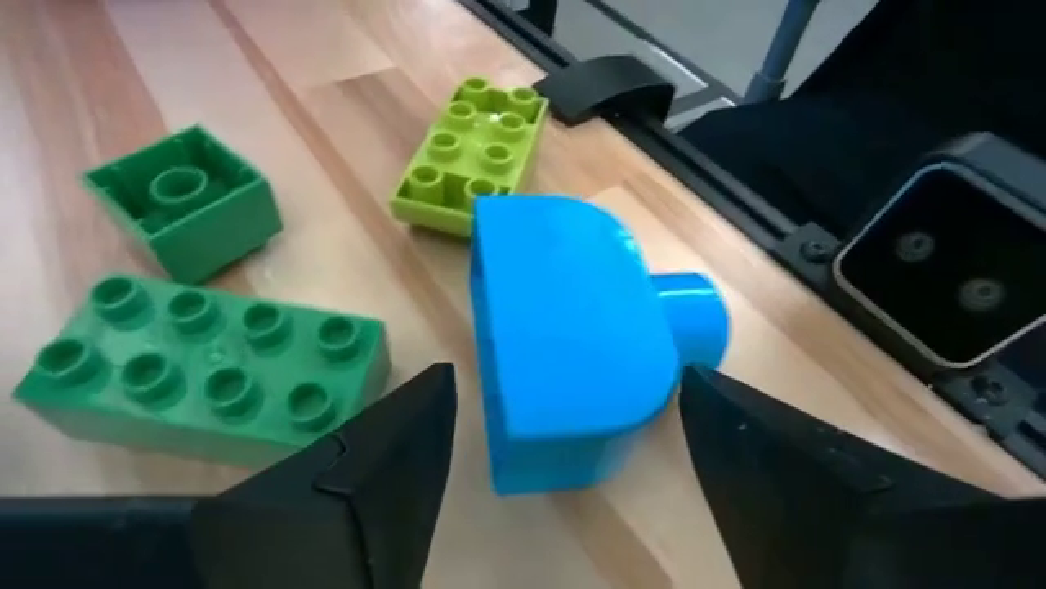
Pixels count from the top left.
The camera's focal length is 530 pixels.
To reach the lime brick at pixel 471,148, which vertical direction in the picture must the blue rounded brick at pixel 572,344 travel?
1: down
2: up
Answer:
2
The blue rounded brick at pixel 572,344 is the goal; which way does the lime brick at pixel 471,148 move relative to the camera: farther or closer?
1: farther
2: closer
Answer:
2
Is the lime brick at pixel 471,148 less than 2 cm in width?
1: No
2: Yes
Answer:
1
